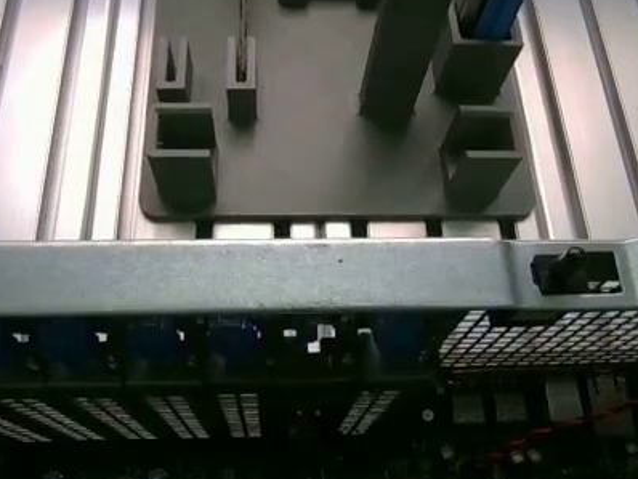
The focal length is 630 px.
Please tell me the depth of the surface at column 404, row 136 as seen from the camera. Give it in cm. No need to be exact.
35 cm from the camera.
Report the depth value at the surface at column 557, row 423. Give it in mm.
The camera is 245 mm from the surface at column 557, row 423.
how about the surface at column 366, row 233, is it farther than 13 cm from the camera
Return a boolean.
true
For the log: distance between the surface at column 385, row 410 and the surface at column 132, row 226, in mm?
I'd say 175 mm.
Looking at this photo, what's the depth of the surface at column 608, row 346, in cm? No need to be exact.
Depth: 22 cm.
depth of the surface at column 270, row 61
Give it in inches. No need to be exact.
Roughly 14 in from the viewpoint.
